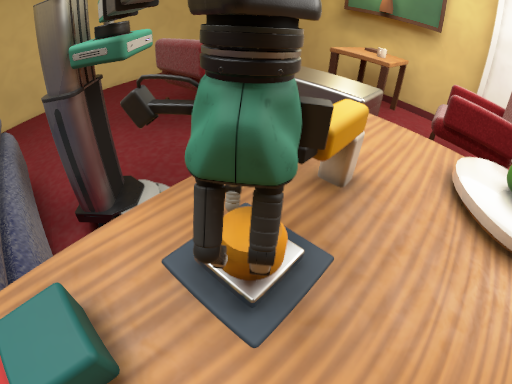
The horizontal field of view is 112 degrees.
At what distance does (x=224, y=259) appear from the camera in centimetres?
20.2

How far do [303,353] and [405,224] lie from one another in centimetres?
25.0

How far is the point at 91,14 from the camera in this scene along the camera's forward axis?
249.5cm

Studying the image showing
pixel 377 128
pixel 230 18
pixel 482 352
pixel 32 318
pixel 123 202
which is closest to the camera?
pixel 230 18

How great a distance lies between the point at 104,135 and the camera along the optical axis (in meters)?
1.055

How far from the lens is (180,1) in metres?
3.391

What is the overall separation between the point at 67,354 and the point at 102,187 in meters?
1.101

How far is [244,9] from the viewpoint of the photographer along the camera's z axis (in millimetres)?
95

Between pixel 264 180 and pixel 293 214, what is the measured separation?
8.90 inches

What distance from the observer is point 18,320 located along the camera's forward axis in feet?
0.481

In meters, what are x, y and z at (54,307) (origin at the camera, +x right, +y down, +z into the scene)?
(-0.178, 0.102, 0.167)

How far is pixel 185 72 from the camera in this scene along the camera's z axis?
70.72 inches

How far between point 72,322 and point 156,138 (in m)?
2.042

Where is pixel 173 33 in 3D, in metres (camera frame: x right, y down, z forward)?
(-1.370, -2.632, 3.651)

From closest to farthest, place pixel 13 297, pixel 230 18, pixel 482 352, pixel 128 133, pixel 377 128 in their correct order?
1. pixel 230 18
2. pixel 482 352
3. pixel 13 297
4. pixel 377 128
5. pixel 128 133

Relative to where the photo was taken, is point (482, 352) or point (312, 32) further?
point (312, 32)

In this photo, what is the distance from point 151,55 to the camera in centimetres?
358.0

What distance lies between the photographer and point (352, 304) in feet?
0.821

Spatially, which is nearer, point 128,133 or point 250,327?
point 250,327

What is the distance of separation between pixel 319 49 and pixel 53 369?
430.9 centimetres

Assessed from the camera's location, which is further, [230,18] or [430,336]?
[430,336]

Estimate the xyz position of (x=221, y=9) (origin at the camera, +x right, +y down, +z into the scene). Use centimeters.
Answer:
(-1.6, -8.2, 9.7)

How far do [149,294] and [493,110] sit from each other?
2.944m
